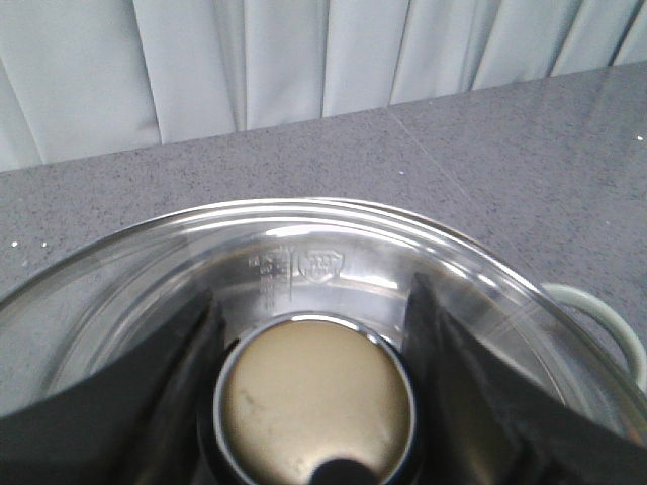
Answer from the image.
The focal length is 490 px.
What's the depth to the spot at x=434, y=308? Round it. Answer: 11 cm
For the log: distance between the spot at x=478, y=403 and the spot at x=436, y=161? Round it. Answer: 49 cm
Nearer to camera: the spot at x=436, y=161, or the spot at x=478, y=403? Answer: The spot at x=478, y=403
Let me know the depth of the spot at x=535, y=317. Round it. Answer: 17 cm
